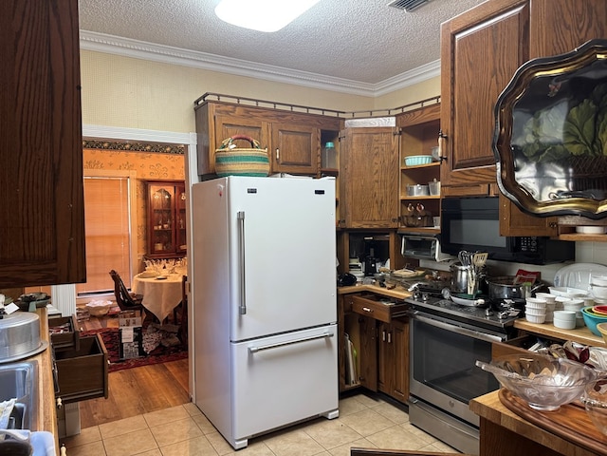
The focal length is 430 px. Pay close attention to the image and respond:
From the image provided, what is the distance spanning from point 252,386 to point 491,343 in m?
1.46

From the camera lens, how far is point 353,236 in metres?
3.80

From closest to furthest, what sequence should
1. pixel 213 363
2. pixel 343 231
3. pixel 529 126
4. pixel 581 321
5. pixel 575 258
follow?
pixel 529 126 < pixel 581 321 < pixel 575 258 < pixel 213 363 < pixel 343 231

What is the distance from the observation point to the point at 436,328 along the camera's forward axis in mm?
2672

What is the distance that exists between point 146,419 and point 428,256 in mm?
2410

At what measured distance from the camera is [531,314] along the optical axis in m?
2.20

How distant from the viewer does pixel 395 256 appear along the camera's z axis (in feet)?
11.8

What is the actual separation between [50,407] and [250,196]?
5.59ft

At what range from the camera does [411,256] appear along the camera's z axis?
3432 millimetres

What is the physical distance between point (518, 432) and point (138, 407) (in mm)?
3033

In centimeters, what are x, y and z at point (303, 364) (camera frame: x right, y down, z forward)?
(0, 93, 294)

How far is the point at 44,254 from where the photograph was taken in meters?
0.72

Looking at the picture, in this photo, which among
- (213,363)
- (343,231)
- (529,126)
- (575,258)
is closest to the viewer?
(529,126)

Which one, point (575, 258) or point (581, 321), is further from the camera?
point (575, 258)

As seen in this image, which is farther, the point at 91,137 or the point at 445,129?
the point at 91,137

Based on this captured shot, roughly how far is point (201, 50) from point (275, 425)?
268cm

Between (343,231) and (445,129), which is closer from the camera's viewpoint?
(445,129)

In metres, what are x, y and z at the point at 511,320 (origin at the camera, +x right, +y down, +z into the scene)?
(1.09, 0.49, 2.25)

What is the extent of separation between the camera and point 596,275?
234 centimetres

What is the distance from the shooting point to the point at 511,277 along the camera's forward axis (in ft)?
9.09

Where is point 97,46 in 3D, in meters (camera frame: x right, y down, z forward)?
(-1.39, -1.23, 2.90)

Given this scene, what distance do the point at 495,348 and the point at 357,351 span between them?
1.41 metres

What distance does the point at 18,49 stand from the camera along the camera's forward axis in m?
0.69
